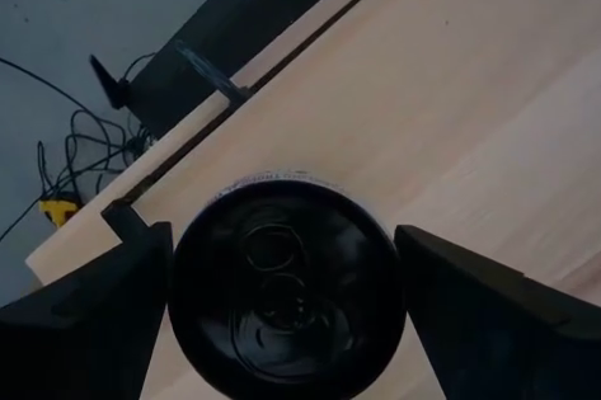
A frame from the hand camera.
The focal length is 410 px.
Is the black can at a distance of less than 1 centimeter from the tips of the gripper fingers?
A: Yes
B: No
B

